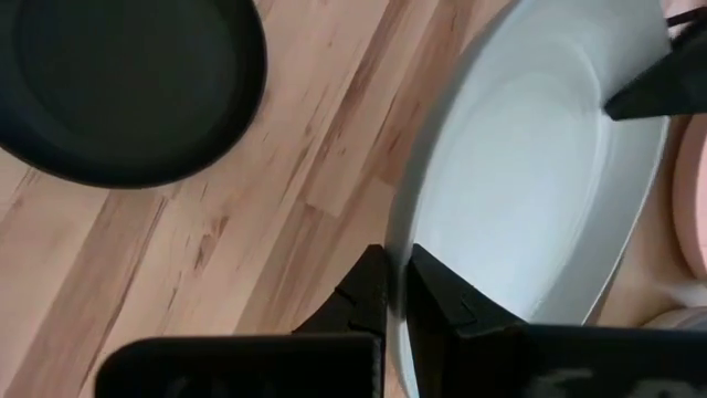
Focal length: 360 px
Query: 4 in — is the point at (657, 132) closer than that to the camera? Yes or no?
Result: No.
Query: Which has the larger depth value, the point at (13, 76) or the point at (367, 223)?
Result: The point at (367, 223).
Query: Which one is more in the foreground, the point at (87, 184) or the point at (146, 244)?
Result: The point at (87, 184).
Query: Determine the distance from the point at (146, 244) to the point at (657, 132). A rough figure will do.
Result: 14 in.
